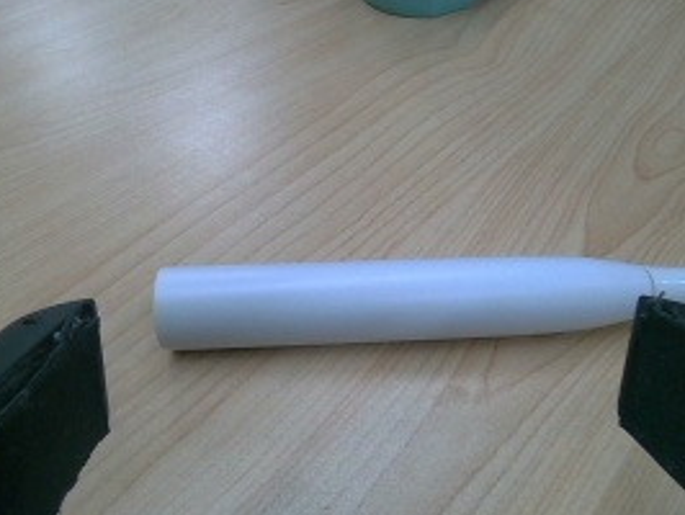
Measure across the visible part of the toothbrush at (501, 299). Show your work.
True span ≈ 2.4 cm
Opposite edges: (500, 259), (503, 336)
Apparent span = √((503 - 500)² + (336 - 259)²) = 77 px
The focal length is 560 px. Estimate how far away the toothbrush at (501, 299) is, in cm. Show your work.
Distance = focal length × true span / apparent span = 560 × 2.4 / 77 = 17.5 cm
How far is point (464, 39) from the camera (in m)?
0.307
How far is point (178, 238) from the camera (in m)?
0.215
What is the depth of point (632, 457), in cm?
15.2
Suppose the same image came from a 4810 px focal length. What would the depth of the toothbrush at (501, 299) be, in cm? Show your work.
Distance = focal length × true span / apparent span = 4810 × 2.4 / 77 = 149.9 cm
